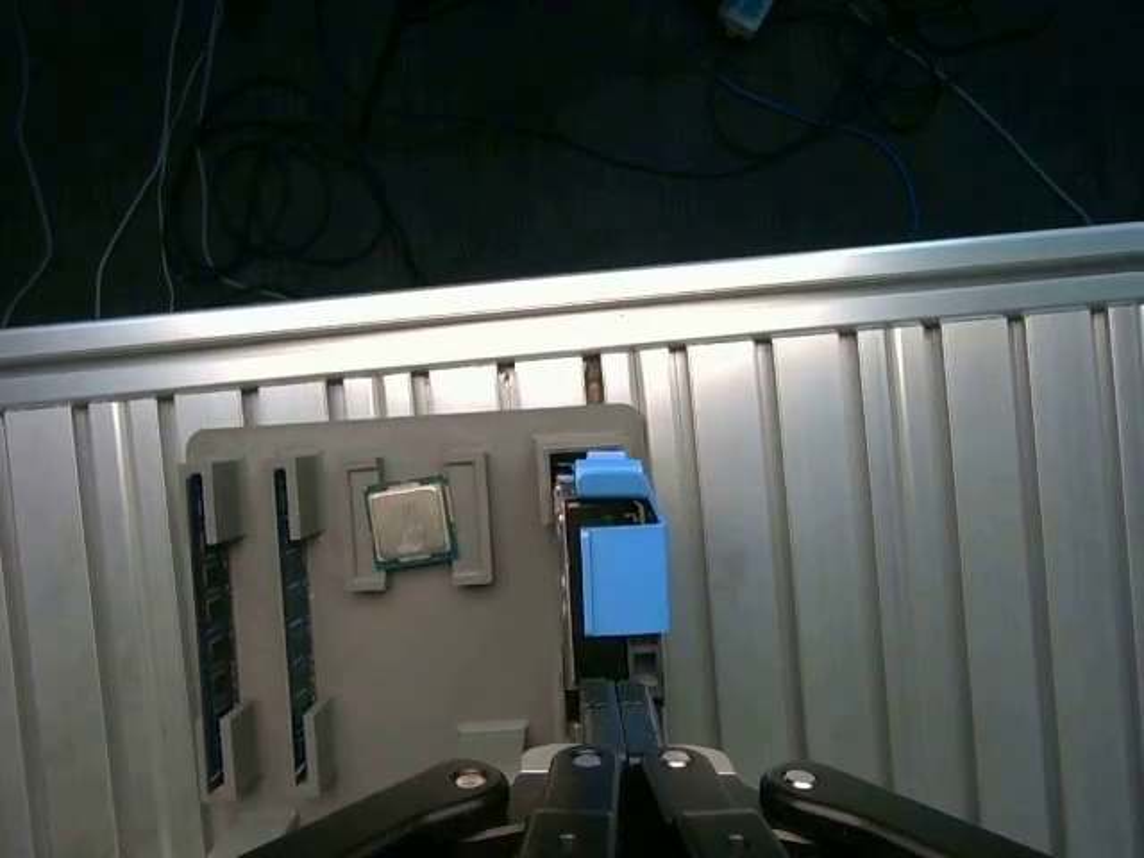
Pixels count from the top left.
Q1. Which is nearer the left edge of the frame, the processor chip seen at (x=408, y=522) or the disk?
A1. The processor chip

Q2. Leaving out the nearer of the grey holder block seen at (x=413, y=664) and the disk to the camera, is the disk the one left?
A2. No

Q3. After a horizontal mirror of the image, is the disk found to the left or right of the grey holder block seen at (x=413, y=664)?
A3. Left

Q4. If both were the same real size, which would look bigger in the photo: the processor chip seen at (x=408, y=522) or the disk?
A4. The disk

